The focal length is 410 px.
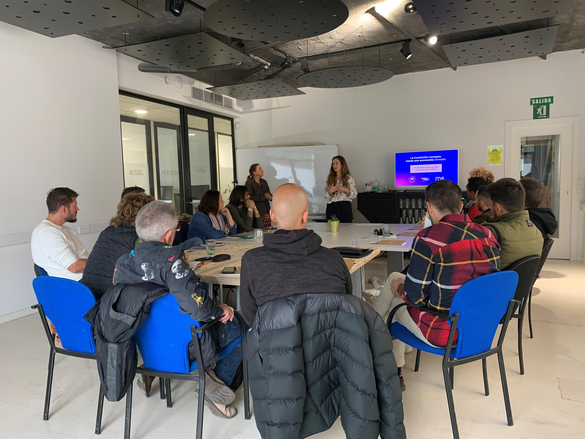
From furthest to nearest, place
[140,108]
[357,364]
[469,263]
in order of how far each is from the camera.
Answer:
[140,108] > [469,263] > [357,364]

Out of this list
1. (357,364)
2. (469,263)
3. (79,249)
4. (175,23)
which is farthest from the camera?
(175,23)

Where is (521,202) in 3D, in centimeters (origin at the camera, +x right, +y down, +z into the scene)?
(142, -11, 258)

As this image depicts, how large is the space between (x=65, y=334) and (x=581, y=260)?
6.82 metres

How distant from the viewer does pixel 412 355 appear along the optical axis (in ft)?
10.1

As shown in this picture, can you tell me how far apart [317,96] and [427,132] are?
81.2 inches

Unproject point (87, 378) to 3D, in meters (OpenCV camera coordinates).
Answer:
(-1.41, 1.09, 2.85)

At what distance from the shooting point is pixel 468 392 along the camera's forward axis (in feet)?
8.25

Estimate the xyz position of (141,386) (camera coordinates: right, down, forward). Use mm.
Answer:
(-952, 1055, 2615)

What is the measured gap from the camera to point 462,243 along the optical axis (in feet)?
6.55

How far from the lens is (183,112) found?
670cm

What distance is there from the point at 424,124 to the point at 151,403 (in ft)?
19.8

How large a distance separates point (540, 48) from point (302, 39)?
8.90ft

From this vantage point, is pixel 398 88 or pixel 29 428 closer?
pixel 29 428

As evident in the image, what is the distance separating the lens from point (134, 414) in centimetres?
237

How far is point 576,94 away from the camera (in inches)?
239

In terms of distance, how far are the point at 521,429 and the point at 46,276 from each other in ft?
8.21

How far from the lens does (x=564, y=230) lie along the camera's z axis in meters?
6.37

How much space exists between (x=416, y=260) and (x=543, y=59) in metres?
5.74

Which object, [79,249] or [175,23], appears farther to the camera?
[175,23]

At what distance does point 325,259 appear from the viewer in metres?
1.70

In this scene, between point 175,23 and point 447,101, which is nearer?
point 175,23

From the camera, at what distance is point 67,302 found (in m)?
2.06
